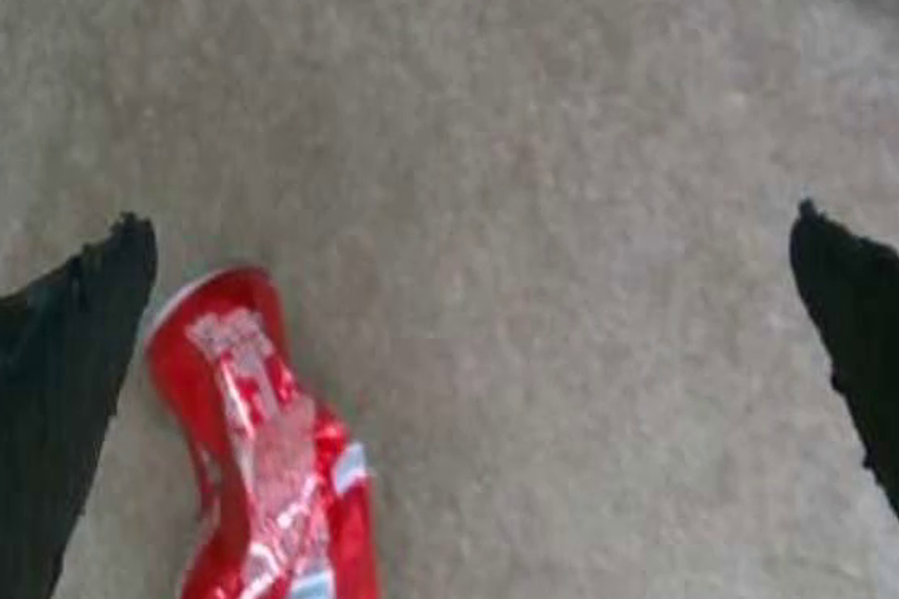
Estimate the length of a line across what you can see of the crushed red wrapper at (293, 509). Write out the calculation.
Real span ≈ 6.1 cm
Opposite edges: (199, 518), (373, 502)
Apparent span = sqrt((373 - 199)^2 + (518 - 502)^2) = 175 px
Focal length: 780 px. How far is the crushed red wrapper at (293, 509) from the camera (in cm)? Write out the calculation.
Depth = focal length * real span / apparent span = 780 * 6.1 / 175 = 27.2 cm
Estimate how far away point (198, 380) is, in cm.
26.2
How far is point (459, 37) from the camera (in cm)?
38.8
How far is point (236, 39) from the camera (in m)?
0.356
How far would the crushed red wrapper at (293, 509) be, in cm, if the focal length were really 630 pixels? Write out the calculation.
Depth = focal length * real span / apparent span = 630 * 6.1 / 175 = 22.0 cm
